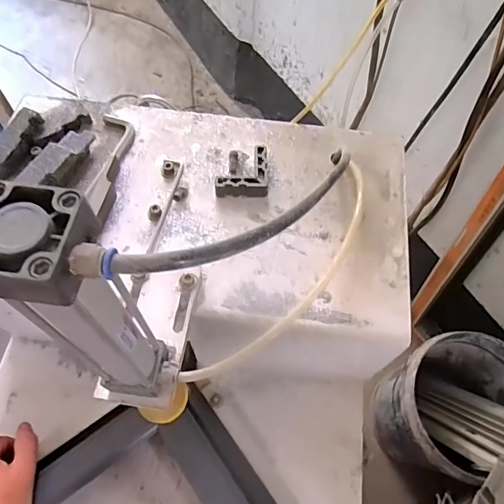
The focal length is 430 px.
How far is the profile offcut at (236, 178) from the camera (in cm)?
49.7
